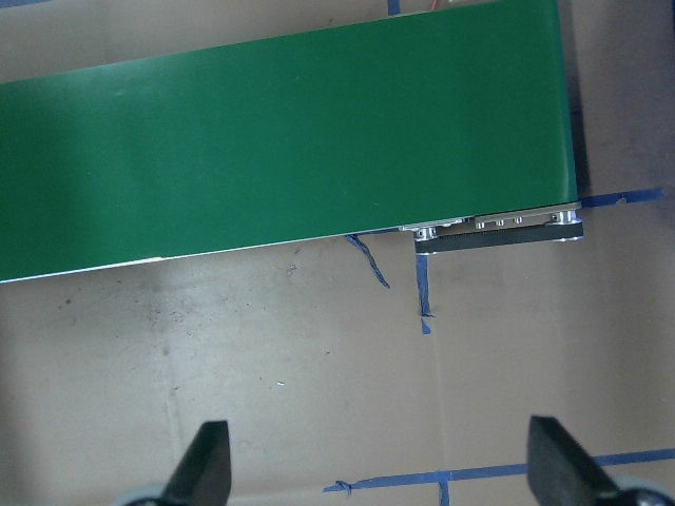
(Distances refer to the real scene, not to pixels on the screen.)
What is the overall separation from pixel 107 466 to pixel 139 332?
0.139 meters

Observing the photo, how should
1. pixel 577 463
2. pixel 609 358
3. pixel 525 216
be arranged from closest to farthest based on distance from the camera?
pixel 577 463 < pixel 525 216 < pixel 609 358

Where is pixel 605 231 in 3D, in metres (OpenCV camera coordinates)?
(0.231, -0.016, 0.430)

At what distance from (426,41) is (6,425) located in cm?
51.7

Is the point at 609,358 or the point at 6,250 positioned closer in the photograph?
the point at 6,250

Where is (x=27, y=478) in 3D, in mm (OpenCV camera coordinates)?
(-310, 224, 474)

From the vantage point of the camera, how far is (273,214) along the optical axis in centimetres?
36.8

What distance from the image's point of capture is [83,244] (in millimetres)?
374

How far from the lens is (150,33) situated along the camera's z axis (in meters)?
0.429

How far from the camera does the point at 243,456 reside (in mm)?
464

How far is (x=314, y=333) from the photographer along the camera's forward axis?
45.0 centimetres

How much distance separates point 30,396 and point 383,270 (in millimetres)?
360

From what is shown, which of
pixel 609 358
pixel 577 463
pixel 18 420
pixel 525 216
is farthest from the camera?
pixel 18 420

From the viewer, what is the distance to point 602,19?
16.23 inches

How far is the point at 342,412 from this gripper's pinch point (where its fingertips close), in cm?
31.1

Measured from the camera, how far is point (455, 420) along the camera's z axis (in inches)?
17.80

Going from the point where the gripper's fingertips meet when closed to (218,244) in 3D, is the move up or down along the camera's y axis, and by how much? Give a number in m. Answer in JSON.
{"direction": "up", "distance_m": 0.064}

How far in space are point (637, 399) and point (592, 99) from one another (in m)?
0.272

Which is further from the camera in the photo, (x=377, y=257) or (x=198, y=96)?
(x=377, y=257)

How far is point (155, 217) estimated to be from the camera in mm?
372

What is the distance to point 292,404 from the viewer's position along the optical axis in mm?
457

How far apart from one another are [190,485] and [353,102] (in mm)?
301

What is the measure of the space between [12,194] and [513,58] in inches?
15.48

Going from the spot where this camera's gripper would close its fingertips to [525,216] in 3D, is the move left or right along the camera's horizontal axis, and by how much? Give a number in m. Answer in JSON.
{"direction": "right", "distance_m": 0.123}

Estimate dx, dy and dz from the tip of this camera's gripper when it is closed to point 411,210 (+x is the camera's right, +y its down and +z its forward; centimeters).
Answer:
(4.0, -8.9, 20.3)

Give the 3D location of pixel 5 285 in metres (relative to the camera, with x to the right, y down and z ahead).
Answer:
(-0.318, 0.033, 0.456)
